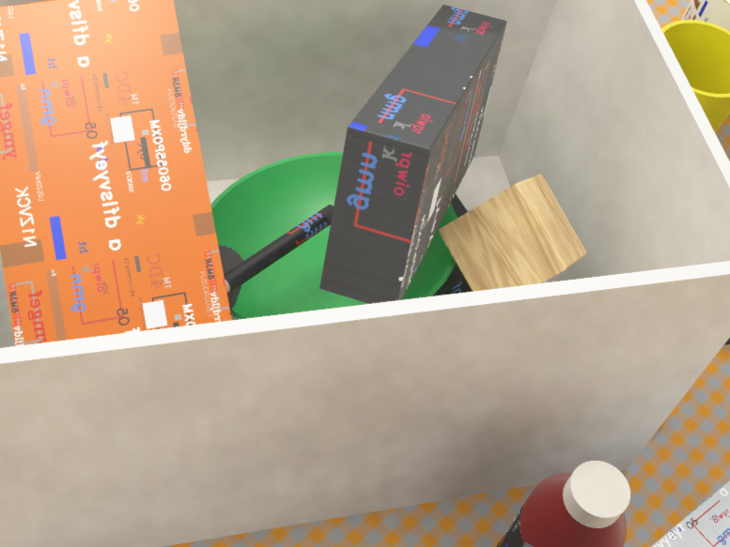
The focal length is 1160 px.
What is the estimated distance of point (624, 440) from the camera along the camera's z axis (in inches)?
26.58

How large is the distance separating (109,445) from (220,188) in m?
0.30

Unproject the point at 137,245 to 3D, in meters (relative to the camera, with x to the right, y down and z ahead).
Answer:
(-0.101, -0.013, 0.516)

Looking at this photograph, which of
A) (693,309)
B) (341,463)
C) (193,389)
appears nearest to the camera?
(193,389)

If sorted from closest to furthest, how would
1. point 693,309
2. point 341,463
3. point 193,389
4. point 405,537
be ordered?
point 193,389 → point 693,309 → point 341,463 → point 405,537

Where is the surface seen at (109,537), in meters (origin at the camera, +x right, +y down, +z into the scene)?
(-0.136, 0.141, 0.617)

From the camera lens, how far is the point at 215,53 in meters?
0.69

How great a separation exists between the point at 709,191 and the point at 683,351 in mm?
82

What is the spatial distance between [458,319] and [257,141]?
0.31 m

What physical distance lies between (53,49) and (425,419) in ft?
0.83

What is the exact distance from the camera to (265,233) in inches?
27.48

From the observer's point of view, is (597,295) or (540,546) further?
(540,546)

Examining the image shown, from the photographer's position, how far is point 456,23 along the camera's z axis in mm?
656

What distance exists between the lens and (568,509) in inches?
22.28

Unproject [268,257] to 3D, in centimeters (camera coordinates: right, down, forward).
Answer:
(-5.0, -0.8, 60.1)

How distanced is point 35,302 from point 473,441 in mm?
247

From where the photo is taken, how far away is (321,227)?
62.4 centimetres

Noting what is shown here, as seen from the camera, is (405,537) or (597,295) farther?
(405,537)

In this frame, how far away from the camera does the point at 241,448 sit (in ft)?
1.85

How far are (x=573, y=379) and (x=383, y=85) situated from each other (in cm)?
17.6

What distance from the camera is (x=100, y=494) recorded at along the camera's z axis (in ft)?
1.87

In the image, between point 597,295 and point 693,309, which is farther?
point 693,309

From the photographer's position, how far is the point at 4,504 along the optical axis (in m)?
0.55
